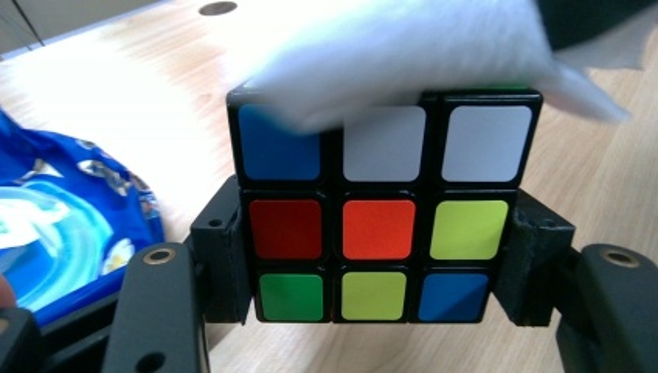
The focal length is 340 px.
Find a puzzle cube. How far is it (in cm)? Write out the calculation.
Location: (384, 207)
Edges: (240, 204), (512, 206)
Apparent size = √((512 - 240)² + (206 - 204)²) = 272 px
Physical size ≈ 5.8 cm
Distance from the camera = focal length × physical size / apparent size = 340 × 5.8 / 272 = 7.2 cm
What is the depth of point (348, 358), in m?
0.139
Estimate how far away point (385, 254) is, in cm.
7.7
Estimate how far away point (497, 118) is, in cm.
6.1
